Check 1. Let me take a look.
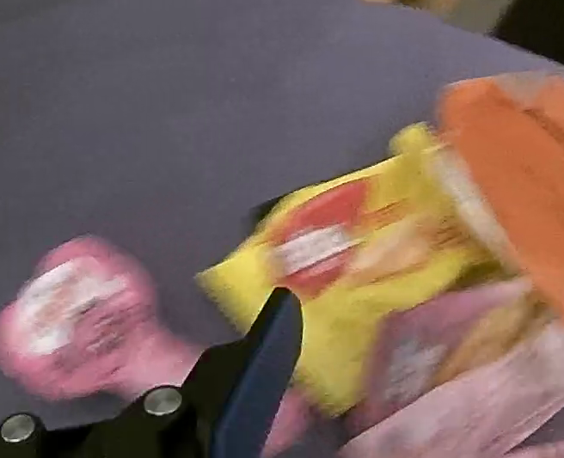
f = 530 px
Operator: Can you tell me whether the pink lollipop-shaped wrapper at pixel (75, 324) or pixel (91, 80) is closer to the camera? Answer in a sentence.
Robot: Depth-wise, of the pink lollipop-shaped wrapper at pixel (75, 324) and pixel (91, 80), the nearer is the pink lollipop-shaped wrapper at pixel (75, 324).
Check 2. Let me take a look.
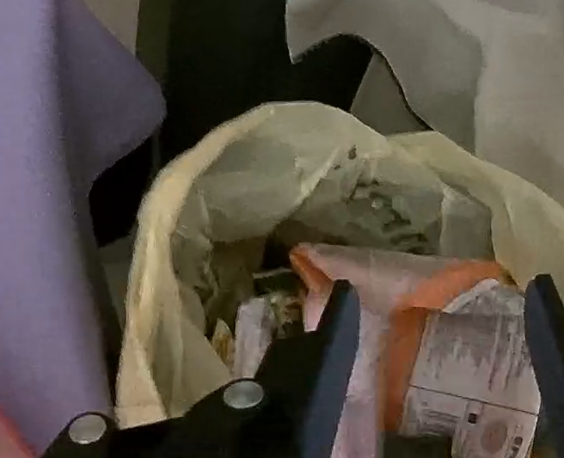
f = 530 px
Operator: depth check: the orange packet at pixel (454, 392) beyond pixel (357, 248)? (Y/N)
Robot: N
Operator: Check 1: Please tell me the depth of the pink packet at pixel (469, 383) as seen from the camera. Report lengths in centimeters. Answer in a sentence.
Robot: The pink packet at pixel (469, 383) sits 15.9 cm from the camera.
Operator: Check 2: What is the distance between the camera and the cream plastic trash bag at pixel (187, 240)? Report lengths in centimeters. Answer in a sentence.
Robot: The cream plastic trash bag at pixel (187, 240) appears at a camera distance of 21.4 cm.
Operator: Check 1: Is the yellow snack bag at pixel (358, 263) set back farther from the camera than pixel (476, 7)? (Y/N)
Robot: N
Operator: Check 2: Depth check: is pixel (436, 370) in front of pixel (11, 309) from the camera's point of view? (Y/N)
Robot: N
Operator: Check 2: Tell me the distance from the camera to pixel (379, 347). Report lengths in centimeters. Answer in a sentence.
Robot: Measured from the camera, pixel (379, 347) is 24.0 cm away.
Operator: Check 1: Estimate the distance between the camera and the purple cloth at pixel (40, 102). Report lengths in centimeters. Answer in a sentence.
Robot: The camera's distance to the purple cloth at pixel (40, 102) comes out to 21.9 cm.
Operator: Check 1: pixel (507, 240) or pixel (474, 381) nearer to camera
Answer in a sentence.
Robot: From the camera's viewpoint, the closer of pixel (507, 240) and pixel (474, 381) is pixel (474, 381).
